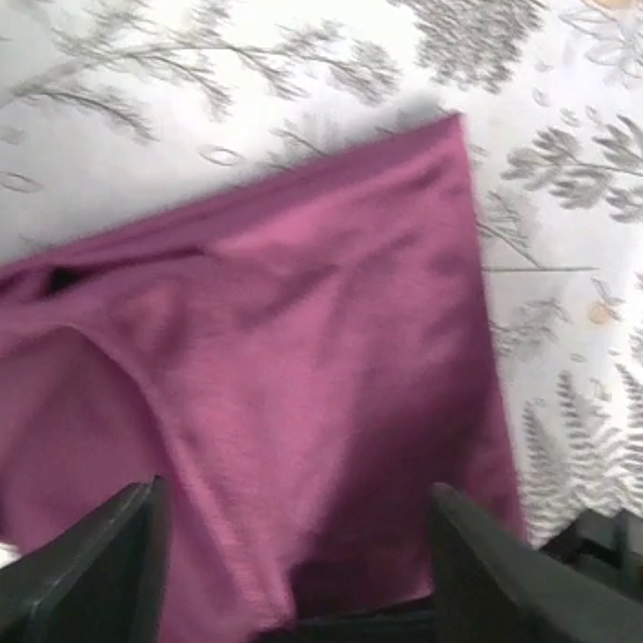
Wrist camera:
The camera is 22 cm above the table.
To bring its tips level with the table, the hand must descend 9 cm.
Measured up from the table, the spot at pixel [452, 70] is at 0 cm.
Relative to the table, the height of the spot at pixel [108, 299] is 2 cm.
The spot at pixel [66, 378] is 2 cm above the table.
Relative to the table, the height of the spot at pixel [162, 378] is 2 cm.
